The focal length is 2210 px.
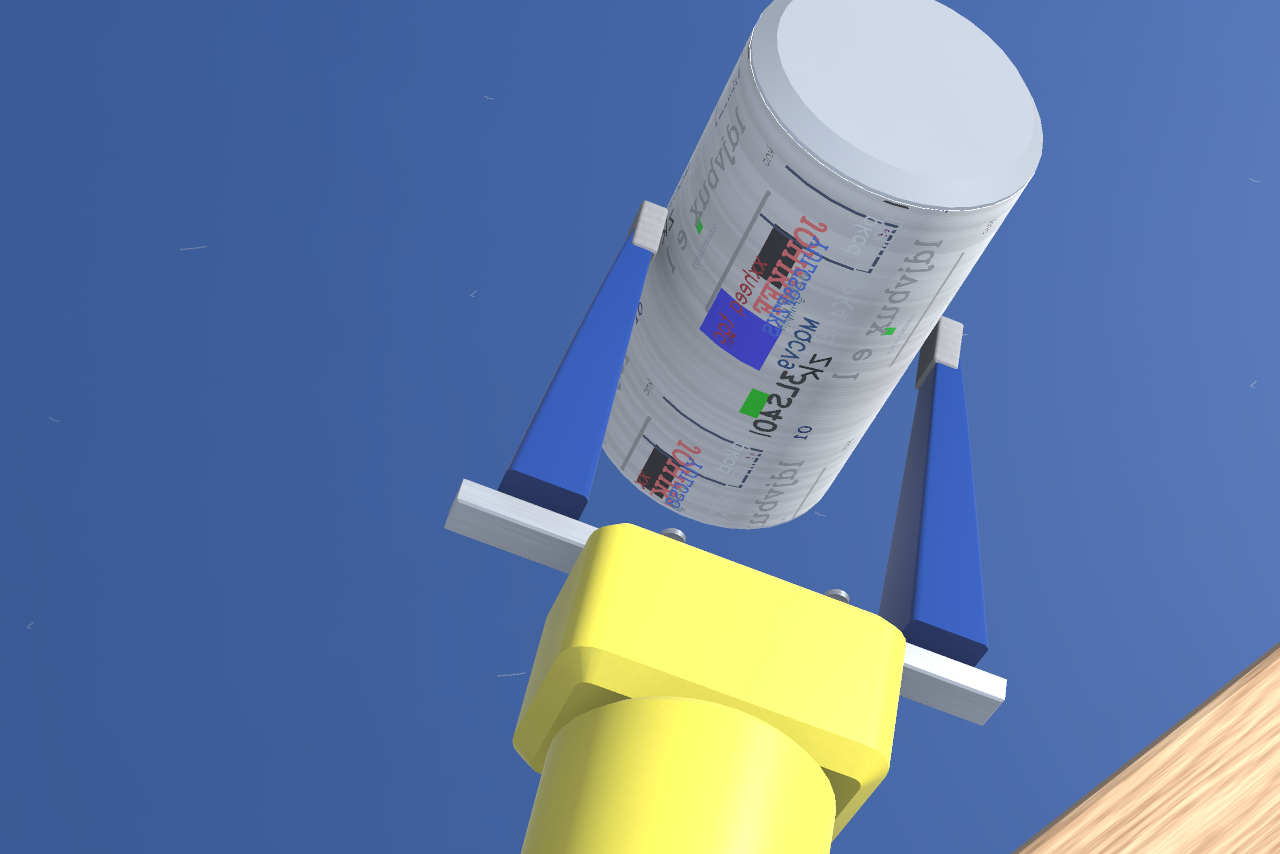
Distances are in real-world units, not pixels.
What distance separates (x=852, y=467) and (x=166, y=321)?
453 mm

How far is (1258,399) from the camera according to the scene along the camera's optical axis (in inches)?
54.36

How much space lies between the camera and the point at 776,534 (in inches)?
54.44

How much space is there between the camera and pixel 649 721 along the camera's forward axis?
0.387 metres

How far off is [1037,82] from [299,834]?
0.669 metres

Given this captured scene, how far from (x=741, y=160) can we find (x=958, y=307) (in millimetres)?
964

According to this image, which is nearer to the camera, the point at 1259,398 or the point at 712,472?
the point at 712,472

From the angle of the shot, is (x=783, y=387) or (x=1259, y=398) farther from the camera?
(x=1259, y=398)

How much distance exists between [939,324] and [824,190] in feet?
0.222

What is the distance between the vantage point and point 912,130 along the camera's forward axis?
1.473 feet

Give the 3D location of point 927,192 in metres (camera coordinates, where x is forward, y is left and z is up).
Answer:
(0.442, -0.057, 0.047)

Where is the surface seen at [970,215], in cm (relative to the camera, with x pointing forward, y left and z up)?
(44.9, -6.7, 4.3)

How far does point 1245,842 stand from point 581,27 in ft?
3.141

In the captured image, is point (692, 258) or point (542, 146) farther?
point (542, 146)

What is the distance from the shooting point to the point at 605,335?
0.461m

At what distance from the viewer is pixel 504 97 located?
145.3cm

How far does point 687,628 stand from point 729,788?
3.7 centimetres

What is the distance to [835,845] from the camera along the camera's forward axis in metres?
1.342

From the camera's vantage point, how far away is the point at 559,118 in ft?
4.749

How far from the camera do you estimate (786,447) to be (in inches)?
19.80

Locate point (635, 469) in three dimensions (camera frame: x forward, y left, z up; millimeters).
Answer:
(522, 1, -10)
